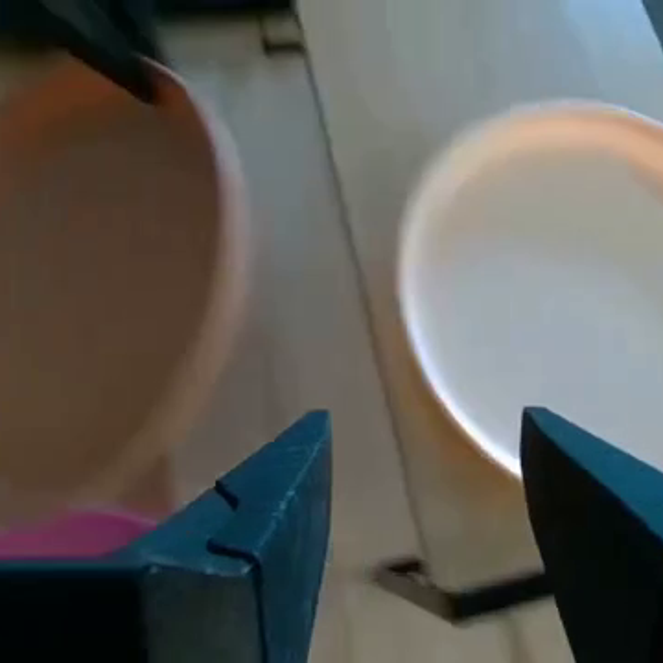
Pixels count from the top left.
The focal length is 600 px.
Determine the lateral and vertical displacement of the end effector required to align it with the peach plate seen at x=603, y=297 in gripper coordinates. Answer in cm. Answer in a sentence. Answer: To line the gripper up with the peach plate seen at x=603, y=297 in its own frame, it should move 9.4 cm to the right and 2.5 cm down.
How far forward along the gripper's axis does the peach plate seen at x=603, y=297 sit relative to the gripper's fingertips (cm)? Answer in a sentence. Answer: Ignoring sideways offset, the peach plate seen at x=603, y=297 is ahead of the fingertips along the gripper's pointing direction by 16.6 cm.
